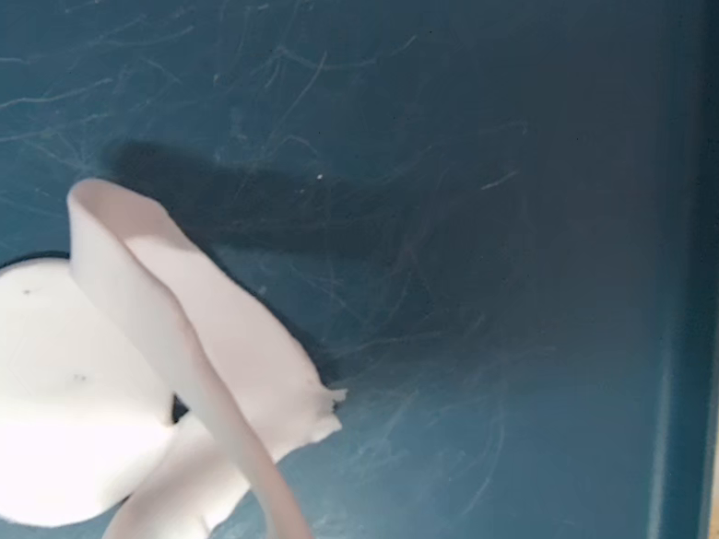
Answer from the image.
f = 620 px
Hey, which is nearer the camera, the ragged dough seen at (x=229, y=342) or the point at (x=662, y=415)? The ragged dough seen at (x=229, y=342)
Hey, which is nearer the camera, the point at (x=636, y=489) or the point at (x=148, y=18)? The point at (x=148, y=18)
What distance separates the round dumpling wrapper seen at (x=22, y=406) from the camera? Roughly 14.9 cm
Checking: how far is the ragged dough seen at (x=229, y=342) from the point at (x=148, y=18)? Roughly 8.0 cm
